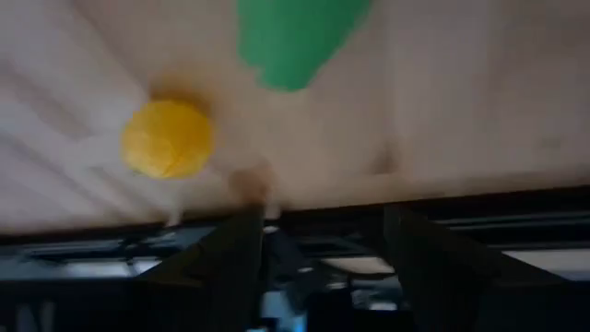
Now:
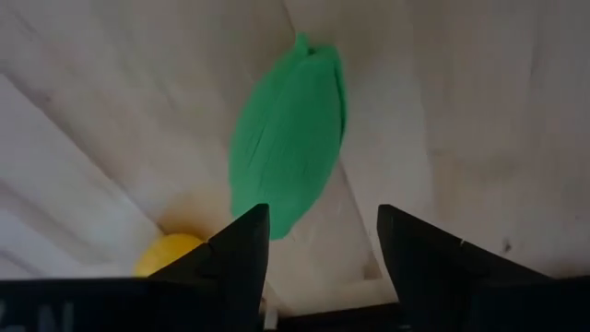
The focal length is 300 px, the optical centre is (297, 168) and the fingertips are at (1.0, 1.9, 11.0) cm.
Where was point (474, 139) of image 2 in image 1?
out of view
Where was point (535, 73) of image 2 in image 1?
out of view
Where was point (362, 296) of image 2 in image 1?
[371, 192]
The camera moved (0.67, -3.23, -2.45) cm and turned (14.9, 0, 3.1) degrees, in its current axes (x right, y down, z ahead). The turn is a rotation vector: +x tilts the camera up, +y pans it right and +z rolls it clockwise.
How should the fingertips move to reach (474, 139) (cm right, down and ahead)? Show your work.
Match in image 1: out of view, so can't triangulate
Estimated depth ≈ 15.8 cm
Right of the camera = (x - centre x) * depth / focal length = (474 - 297) * 15.8 / 300 = 9.3 cm
Down from the camera = (y - centre y) * depth / focal length = (139 - 168) * 15.8 / 300 = -1.5 cm
Offset = (right, down, depth) - fingertips = (9.3, -1.5, 15.8) - (1.0, 1.9, 11.0) = (8.3, -3.4, 4.8) cm
If I closed now, would that point be between the fingertips? no
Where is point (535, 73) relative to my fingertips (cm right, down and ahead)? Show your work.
Match in image 1: out of view, so can't triangulate
Estimated depth ≈ 13.4 cm
Right of the camera ≈ 10.8 cm
Down from the camera ≈ -4.3 cm
Offset = (right, down, depth) - fingertips = (10.8, -4.3, 13.4) - (1.0, 1.9, 11.0) = (9.8, -6.2, 2.4) cm
If I closed now, would that point be between the fingertips? no
